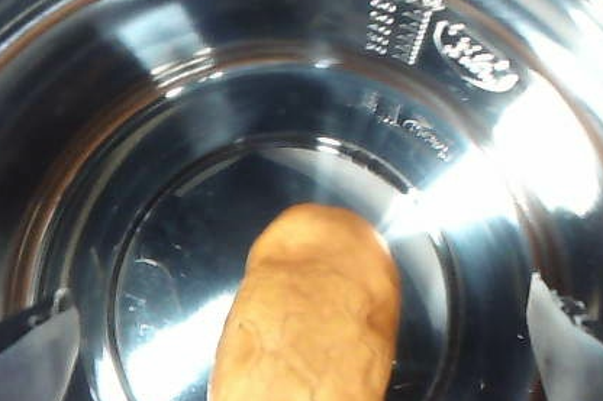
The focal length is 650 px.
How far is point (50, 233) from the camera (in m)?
0.232
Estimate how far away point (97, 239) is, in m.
0.249
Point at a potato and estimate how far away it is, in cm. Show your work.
Pixel: (305, 351)
Edges: (215, 358), (389, 380)
Size in pixels = √((389 − 215)² + (380 − 358)²) = 175 px
Real size ≈ 5.1 cm
Distance from the camera = focal length × real size / size in pixels = 650 × 5.1 / 175 = 18.9 cm
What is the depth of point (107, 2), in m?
0.186
